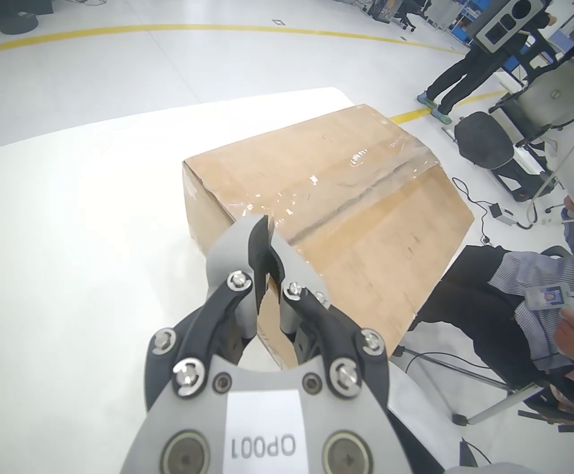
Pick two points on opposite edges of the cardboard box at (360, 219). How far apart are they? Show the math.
Physical size ≈ 26.7 cm
Edge pixels: (225, 146), (446, 266)
Size in the image = √((446 - 225)² + (266 - 146)²) = 251 px
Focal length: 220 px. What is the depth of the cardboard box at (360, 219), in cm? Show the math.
Distance from the camera = focal length · physical size / size in the image = 220 · 26.7 / 251 = 23.4 cm
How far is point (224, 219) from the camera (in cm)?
17.4
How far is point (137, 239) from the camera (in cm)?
30.7
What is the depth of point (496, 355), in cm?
59.1
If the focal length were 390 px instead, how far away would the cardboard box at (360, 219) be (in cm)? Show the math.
Distance from the camera = focal length · physical size / size in the image = 390 · 26.7 / 251 = 41.5 cm
